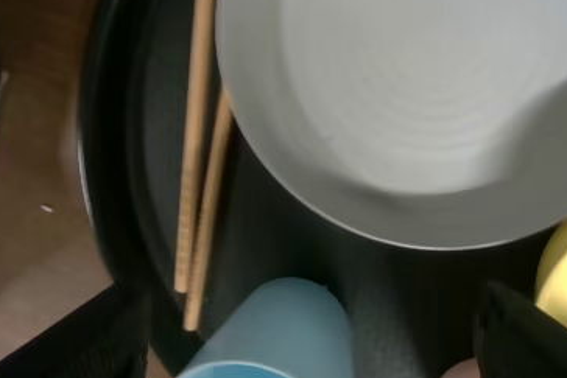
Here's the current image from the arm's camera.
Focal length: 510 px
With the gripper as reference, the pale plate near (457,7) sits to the right.
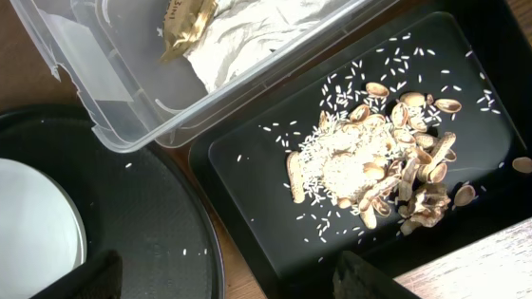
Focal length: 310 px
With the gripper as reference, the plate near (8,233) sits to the left.
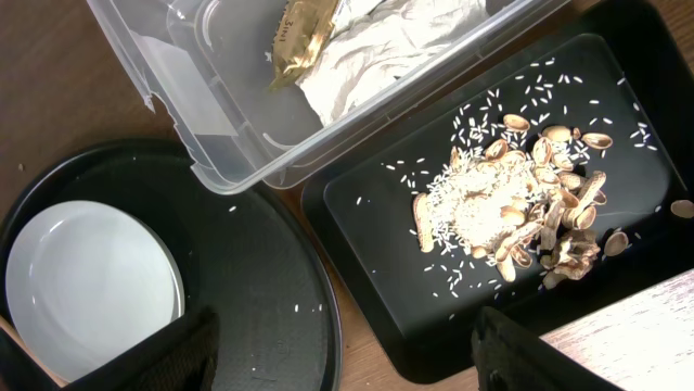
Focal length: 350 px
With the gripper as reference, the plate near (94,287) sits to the left.
